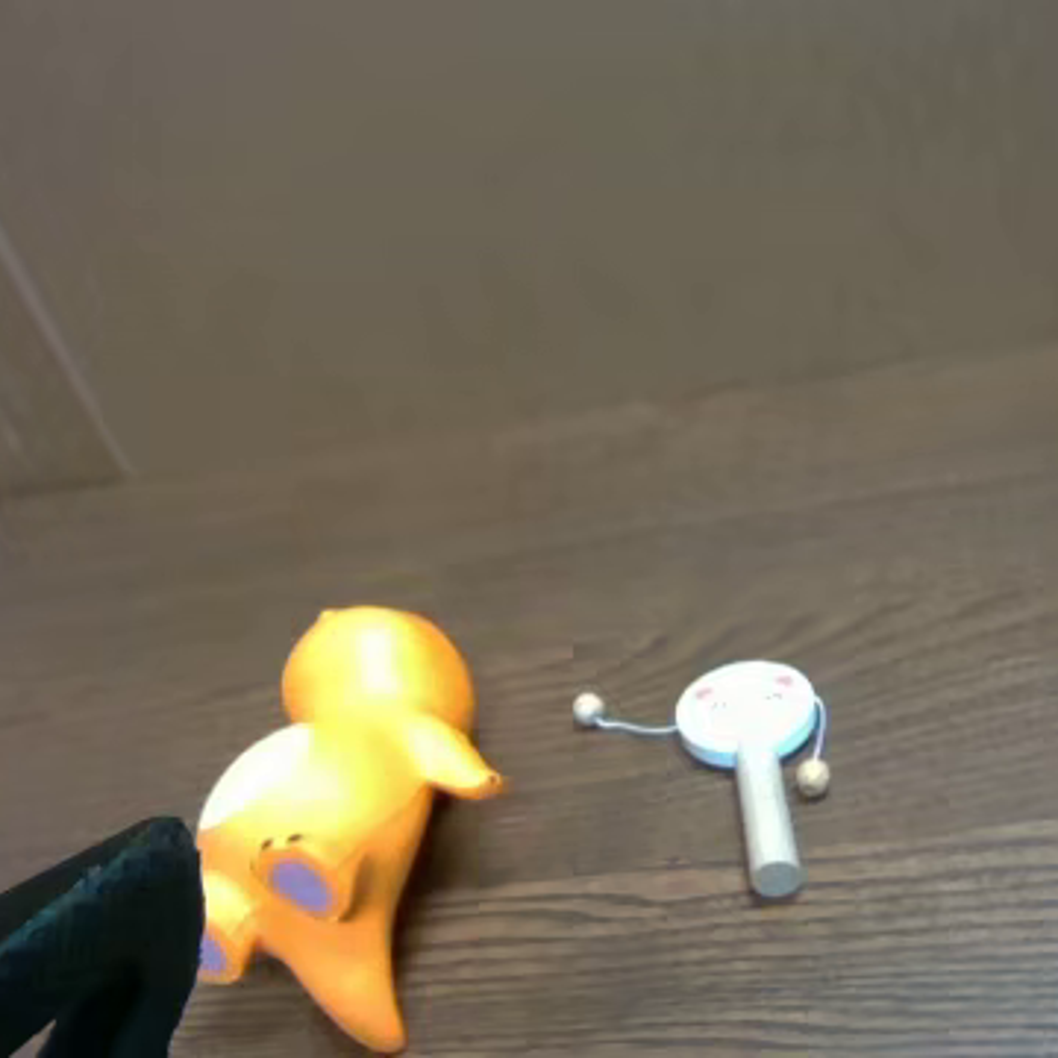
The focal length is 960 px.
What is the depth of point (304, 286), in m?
0.575
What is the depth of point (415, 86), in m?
0.516
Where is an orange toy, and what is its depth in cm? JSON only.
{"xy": [318, 806], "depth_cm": 24.7}
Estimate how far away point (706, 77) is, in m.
0.512
